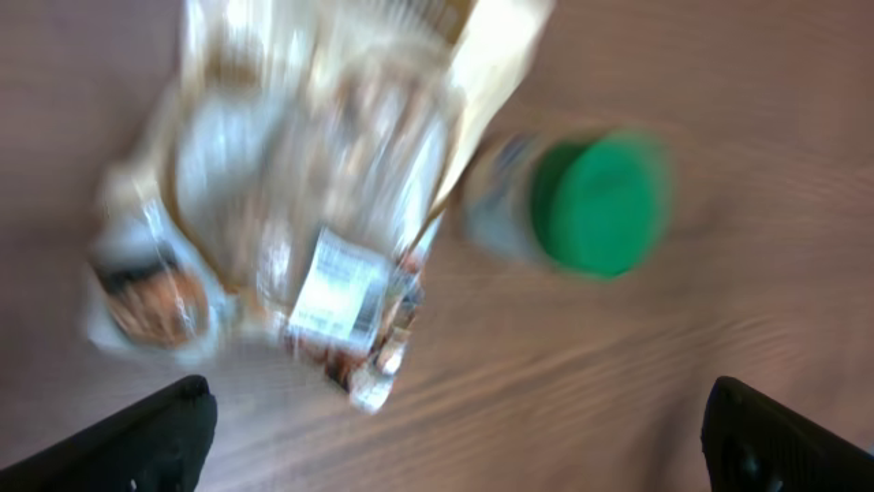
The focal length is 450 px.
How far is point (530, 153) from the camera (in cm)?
21.3
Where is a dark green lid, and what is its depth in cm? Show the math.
Location: (598, 186)
Edges: (599, 138), (599, 275)
Size in pixels = 275 - 138 = 137 px
Real size ~ 6.0 cm
Depth = focal length * real size / size in pixels = 450 * 6.0 / 137 = 19.7 cm
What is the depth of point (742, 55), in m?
0.360
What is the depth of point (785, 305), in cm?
47.3
